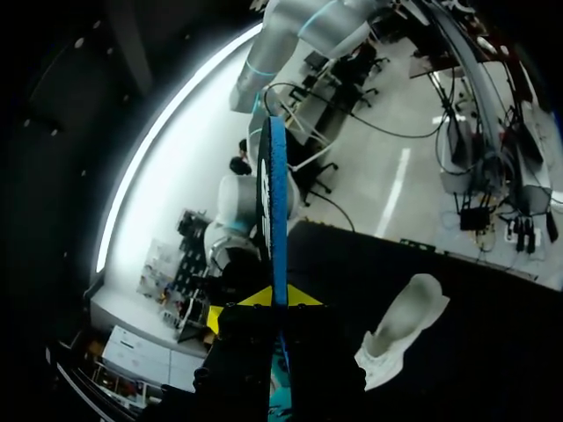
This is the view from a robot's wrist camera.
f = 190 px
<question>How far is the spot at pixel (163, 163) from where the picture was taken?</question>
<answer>98.3 inches</answer>
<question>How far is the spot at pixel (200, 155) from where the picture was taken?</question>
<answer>106.5 inches</answer>
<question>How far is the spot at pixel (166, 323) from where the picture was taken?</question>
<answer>101.0 inches</answer>
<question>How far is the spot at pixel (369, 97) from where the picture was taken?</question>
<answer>93.9 inches</answer>
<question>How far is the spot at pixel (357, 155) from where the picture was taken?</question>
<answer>80.0 inches</answer>
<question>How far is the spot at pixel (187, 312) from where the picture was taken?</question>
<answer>78.4 inches</answer>
